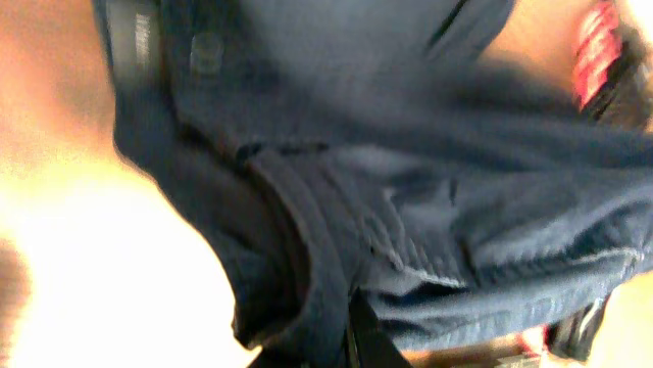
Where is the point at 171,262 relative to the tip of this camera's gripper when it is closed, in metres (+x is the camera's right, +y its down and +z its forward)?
(-0.100, 0.016, 0.118)

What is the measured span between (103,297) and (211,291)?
0.063 meters

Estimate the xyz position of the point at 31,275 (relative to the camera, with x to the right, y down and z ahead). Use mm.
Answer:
(-156, 48, 172)

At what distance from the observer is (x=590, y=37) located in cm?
54.0

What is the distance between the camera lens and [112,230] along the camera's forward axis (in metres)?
0.198

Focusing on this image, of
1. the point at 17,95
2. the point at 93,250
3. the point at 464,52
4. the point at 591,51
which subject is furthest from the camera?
the point at 591,51

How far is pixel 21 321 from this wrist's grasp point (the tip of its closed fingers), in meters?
0.181

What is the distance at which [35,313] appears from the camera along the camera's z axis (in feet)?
0.573

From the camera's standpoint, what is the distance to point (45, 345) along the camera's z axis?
0.178 metres

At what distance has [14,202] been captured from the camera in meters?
0.166

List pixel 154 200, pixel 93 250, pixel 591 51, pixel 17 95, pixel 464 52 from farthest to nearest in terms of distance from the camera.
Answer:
pixel 591 51 > pixel 464 52 > pixel 154 200 > pixel 93 250 > pixel 17 95

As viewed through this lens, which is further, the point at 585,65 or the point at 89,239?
the point at 585,65

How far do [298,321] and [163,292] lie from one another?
173 mm

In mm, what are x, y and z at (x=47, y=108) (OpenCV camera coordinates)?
(-149, -40, 173)

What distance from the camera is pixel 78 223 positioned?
184 millimetres

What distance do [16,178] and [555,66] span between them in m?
0.628

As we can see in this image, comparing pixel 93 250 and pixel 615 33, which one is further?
pixel 615 33

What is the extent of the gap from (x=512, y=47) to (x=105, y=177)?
0.483 meters

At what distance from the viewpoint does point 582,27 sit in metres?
0.540

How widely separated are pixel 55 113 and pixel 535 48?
547mm

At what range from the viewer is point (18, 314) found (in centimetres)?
17.1

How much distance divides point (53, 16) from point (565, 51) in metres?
0.633

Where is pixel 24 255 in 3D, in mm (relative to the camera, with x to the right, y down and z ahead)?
(-157, 36, 170)

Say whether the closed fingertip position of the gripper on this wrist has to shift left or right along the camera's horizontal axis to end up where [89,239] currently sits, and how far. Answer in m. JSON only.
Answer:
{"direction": "left", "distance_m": 0.137}

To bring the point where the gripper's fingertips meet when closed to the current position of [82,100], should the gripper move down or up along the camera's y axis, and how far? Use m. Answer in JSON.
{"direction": "up", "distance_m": 0.081}

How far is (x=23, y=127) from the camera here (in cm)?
16.6

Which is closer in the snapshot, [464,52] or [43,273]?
[43,273]
